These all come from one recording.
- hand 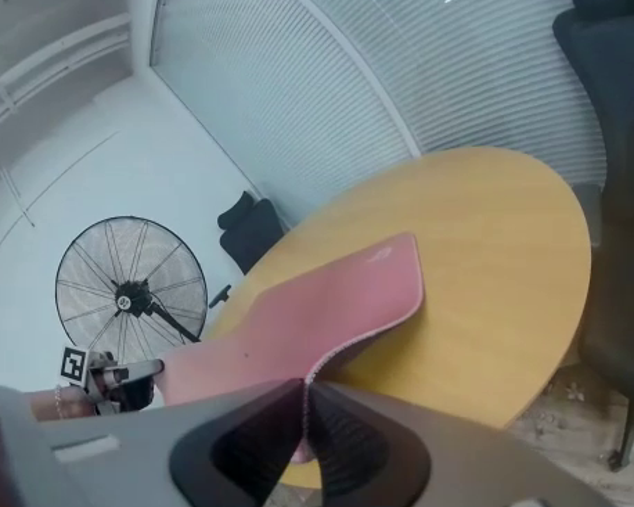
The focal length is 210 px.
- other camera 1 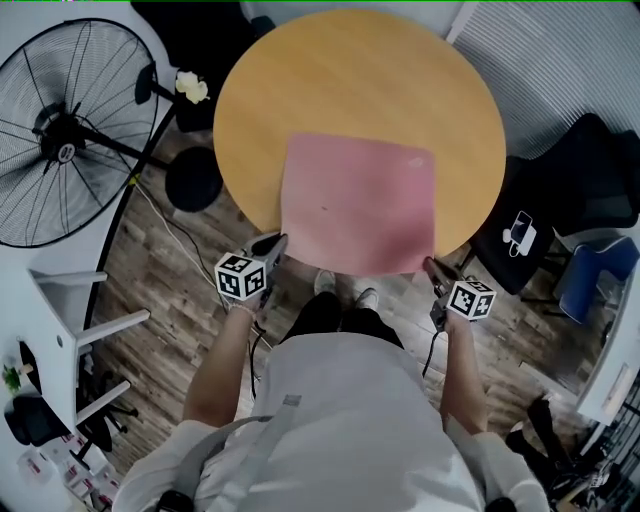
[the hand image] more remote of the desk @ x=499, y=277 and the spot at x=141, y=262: spot at x=141, y=262
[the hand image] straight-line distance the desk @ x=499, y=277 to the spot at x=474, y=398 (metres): 0.137
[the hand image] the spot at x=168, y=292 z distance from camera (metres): 0.886
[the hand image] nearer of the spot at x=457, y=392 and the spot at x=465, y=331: spot at x=457, y=392
